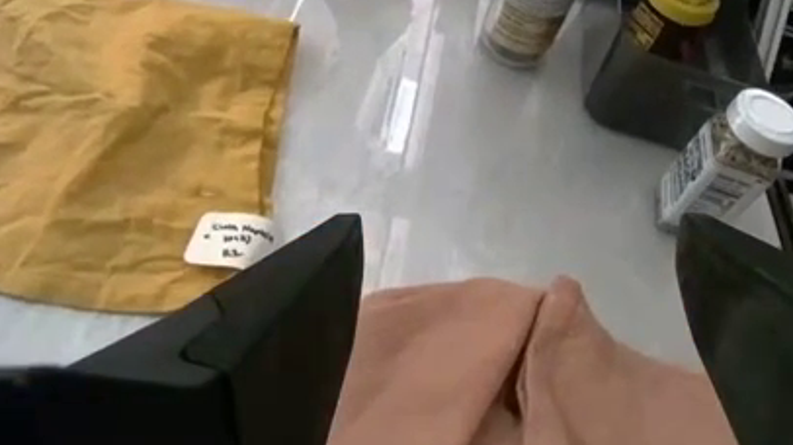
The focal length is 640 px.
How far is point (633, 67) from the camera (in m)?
0.442
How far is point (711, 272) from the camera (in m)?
0.092
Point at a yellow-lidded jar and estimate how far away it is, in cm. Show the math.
Location: (670, 16)
Endpoints: (643, 1), (707, 25)
Size in pixels = √((707 − 643)² + (25 − 1)²) = 68 px
Actual size ≈ 4.5 cm
Distance = focal length × actual size / size in pixels = 640 × 4.5 / 68 = 42.4 cm
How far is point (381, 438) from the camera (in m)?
0.279
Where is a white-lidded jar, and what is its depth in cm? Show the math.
Location: (727, 166)
Endpoints: (663, 229), (788, 103)
Size in pixels = √((788 − 663)² + (229 − 103)²) = 177 px
Actual size ≈ 11.4 cm
Distance = focal length × actual size / size in pixels = 640 × 11.4 / 177 = 41.2 cm
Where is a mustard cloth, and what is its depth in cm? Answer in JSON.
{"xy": [63, 104], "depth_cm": 35.2}
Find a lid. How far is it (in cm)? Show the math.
Location: (766, 123)
Endpoints: (738, 96), (792, 150)
Size in pixels = √((792 − 738)² + (150 − 96)²) = 76 px
Actual size ≈ 4.3 cm
Distance = focal length × actual size / size in pixels = 640 × 4.3 / 76 = 36.2 cm
